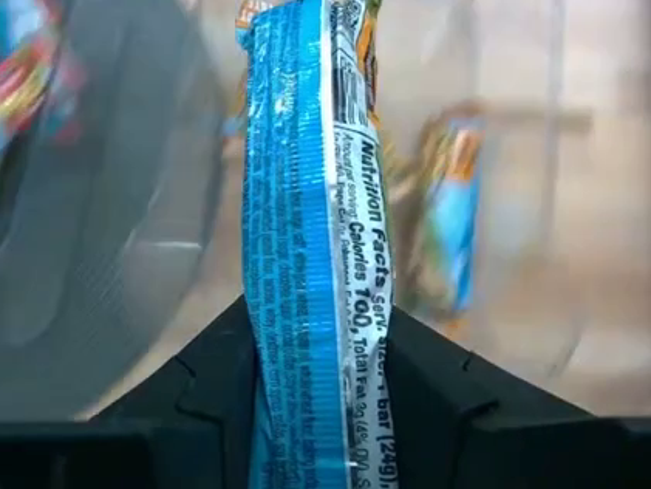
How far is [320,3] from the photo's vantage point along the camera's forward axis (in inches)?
3.75

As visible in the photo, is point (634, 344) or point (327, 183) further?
point (634, 344)

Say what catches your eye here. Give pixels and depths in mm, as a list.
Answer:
- blue bar (310, 222): 84 mm

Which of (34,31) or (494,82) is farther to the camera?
(494,82)

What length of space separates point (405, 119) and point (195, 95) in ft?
0.43

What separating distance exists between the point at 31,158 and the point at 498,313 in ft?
0.96

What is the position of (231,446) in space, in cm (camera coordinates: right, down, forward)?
(-1.3, 2.7, 6.7)

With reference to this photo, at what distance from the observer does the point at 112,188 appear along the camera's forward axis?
0.959ft

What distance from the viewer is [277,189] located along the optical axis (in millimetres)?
88

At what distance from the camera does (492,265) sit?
0.999 ft

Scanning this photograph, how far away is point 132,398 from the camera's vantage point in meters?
0.06

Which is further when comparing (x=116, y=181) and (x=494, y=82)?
(x=494, y=82)

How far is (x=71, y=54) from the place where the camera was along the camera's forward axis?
0.30m

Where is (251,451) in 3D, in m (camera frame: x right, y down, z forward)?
(-0.012, 0.033, 0.081)

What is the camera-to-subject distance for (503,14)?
335mm

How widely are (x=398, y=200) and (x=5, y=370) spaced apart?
0.25 m

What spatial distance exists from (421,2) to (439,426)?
12.76 inches

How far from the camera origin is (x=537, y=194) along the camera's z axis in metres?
0.32
